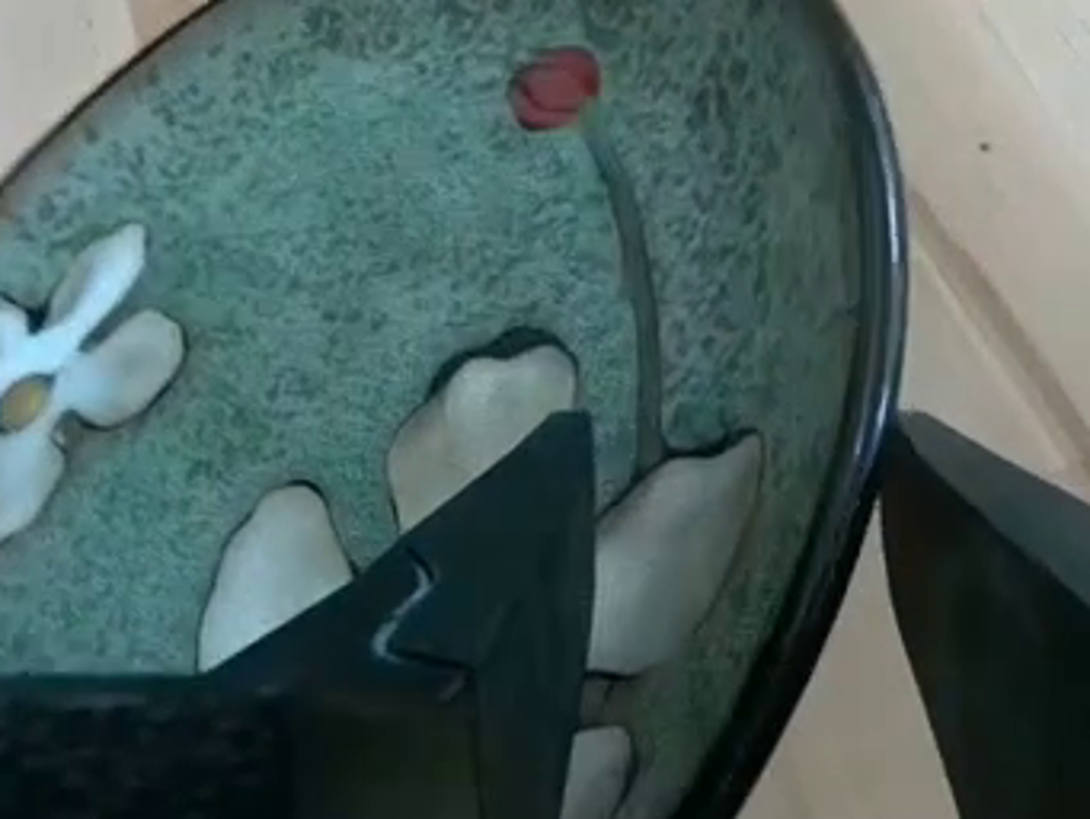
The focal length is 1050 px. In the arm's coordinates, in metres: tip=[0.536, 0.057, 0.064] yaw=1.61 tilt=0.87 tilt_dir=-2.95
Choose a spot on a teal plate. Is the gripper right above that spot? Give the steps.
Teal plate: pixel (378, 225)
Going straight down, the gripper lands at: (792, 508)
Gap right in the picture ≈ -0.072 m
Gap up in the picture ≈ 0.061 m
Picture right, in the arm's axes = (cos(yaw), sin(yaw)) = (cos(1.61), sin(1.61)) = (-0.039, 0.999)
Picture up, in the arm's axes = (-sin(yaw), cos(yaw)) = (-0.999, -0.039)
Move = gap right * picture right + gap up * picture up = -0.072 * (-0.039, 0.999) + 0.061 * (-0.999, -0.039) = (-0.058, -0.074) m
New position = tip + move = (0.536, 0.057) + (-0.058, -0.074) = (0.478, -0.017) m
Length of the move = sqrt((-0.058)^2 + (-0.074)^2) = 0.094 m
Lined up (within 0.02 m)? 0.094 >= 0.02, so no
